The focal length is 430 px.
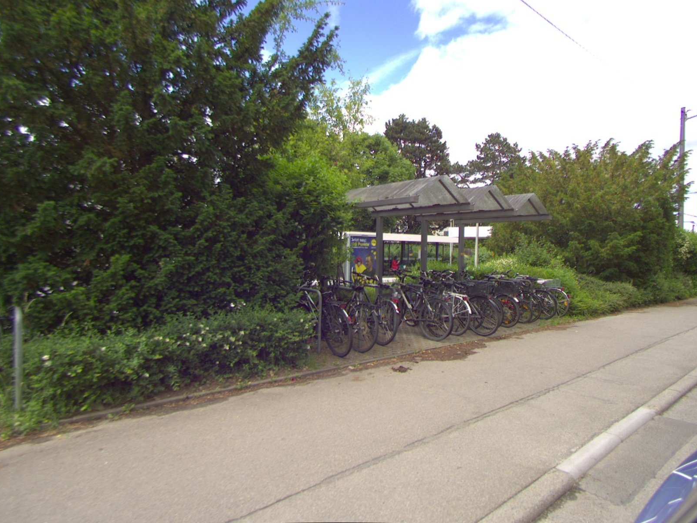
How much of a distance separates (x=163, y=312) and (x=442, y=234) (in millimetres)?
26916

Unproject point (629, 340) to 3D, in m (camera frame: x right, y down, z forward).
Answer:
(4.94, 1.34, 7.75)

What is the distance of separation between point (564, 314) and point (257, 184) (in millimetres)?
8331

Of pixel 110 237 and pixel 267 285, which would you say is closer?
pixel 110 237

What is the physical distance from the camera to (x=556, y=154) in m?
16.3

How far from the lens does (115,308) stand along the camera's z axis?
4.53 metres

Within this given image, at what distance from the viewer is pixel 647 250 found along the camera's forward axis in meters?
14.0

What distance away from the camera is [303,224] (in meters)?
6.95

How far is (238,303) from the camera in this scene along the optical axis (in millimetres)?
5242

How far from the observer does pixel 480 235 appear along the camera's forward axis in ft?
67.8

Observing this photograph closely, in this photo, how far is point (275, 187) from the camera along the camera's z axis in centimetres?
665

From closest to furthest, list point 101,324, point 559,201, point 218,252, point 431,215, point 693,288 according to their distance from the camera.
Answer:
point 101,324 → point 218,252 → point 431,215 → point 559,201 → point 693,288

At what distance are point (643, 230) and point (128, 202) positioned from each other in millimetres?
13922

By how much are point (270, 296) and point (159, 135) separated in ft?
7.43

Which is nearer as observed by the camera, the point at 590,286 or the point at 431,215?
the point at 431,215

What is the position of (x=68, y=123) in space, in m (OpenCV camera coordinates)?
(-3.05, -1.44, 4.62)

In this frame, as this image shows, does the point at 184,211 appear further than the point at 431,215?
No

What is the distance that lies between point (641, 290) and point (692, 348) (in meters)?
7.09

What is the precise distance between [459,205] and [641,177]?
9.34 m

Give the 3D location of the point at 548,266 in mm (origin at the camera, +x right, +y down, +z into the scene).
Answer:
(5489, 122, 12039)

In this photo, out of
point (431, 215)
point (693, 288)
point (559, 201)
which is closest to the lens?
point (431, 215)

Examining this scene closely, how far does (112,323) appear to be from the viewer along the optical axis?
4.36 metres

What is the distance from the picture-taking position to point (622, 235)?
1314cm
